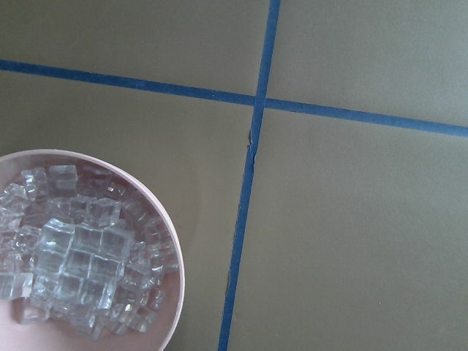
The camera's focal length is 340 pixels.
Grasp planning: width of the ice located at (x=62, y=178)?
Looks like 24 millimetres.
